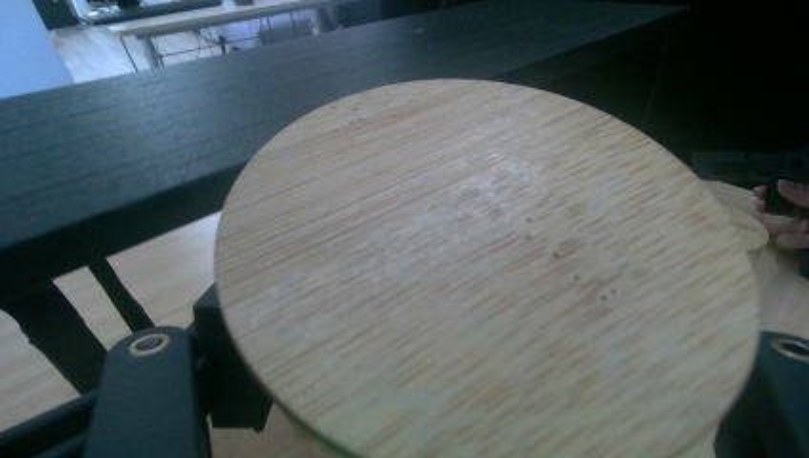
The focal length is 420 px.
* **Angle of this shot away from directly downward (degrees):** 54
